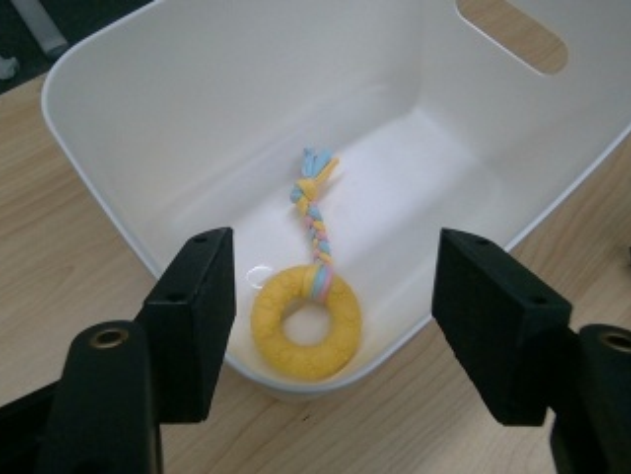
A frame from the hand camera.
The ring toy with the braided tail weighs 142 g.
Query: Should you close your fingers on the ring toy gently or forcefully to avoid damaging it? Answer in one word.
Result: Gently
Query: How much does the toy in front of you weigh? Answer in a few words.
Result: It weighs 142 g.
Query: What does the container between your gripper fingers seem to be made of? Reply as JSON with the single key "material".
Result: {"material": "plastic"}
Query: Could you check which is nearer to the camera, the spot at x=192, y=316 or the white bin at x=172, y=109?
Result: The spot at x=192, y=316
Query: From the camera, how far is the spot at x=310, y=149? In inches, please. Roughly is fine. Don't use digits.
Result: Thirteen inches
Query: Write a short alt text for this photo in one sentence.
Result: A yellow ring toy with a braided pastel tail lies in a white bin, seen between two black gripper fingers.
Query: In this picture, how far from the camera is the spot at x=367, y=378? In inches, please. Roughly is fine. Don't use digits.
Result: Eleven inches
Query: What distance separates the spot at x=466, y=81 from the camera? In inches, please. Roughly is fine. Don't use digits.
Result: Twelve inches
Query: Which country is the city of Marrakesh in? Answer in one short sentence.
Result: Marrakesh is in Morocco.
